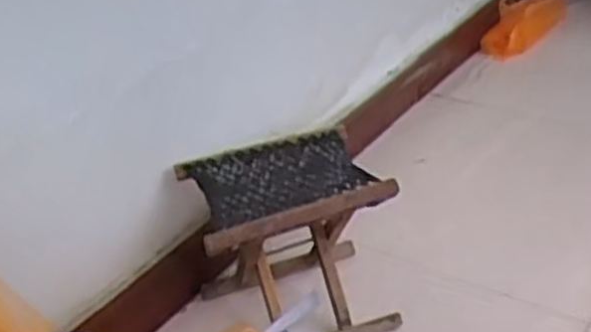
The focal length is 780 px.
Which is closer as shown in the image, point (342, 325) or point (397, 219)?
point (342, 325)

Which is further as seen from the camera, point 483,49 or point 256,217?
point 483,49

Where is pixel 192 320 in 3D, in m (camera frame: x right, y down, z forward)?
(-0.171, 0.258, 1.306)

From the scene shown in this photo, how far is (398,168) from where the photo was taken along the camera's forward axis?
1.695 m

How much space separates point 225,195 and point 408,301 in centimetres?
43.1

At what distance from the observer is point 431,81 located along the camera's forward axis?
79.22 inches

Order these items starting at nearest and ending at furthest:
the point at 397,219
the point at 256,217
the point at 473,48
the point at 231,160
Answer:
1. the point at 256,217
2. the point at 231,160
3. the point at 397,219
4. the point at 473,48

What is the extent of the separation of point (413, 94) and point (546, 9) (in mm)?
1018

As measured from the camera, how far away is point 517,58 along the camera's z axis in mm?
2407

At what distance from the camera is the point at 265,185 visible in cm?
116.7

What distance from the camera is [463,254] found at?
1.589 metres

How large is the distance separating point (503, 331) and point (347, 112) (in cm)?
68.5

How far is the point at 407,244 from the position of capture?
1504 mm

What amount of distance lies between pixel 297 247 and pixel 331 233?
0.077 m

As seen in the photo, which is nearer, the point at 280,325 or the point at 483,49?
the point at 280,325

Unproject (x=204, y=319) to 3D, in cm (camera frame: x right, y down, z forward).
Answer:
(-15.2, 25.7, 130.6)

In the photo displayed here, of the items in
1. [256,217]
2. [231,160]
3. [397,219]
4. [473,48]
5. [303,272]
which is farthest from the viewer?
[473,48]

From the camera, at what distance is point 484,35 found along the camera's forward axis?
2303mm

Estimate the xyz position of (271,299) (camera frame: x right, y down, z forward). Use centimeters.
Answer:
(-3.8, 21.0, 122.5)

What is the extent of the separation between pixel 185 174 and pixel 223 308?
0.826ft

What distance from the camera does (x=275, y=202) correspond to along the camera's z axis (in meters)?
1.128

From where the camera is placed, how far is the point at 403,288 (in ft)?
4.589

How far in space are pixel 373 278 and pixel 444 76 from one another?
845 millimetres
